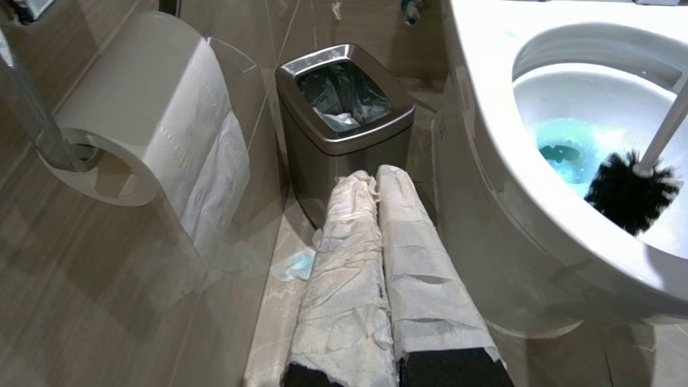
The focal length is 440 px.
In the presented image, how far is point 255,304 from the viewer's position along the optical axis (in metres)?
0.776

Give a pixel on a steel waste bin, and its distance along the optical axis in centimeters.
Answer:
(344, 103), 85.7 centimeters

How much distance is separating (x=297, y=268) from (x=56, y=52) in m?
0.637

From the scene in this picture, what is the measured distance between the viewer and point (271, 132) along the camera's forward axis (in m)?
0.801

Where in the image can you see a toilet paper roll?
[156, 108]

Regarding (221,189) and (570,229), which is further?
(570,229)

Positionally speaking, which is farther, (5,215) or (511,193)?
(511,193)

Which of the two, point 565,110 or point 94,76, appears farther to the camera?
point 565,110

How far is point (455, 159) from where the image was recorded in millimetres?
641

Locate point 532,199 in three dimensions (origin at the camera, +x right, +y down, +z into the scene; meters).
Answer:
(0.186, 0.006, 0.438)

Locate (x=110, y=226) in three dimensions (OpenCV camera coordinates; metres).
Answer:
(-0.186, 0.026, 0.340)

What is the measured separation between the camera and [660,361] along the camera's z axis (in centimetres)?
81.7

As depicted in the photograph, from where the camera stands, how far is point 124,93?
0.222 meters

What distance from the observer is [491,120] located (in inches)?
19.92

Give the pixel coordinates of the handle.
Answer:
[686,94]

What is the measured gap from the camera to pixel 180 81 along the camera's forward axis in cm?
24.4

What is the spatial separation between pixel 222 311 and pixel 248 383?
0.626ft

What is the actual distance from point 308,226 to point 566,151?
0.495m

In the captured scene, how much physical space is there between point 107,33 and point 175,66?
0.354 ft

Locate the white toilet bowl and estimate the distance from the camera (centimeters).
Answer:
[484,127], 50.5 centimeters

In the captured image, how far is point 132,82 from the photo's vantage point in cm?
22.7
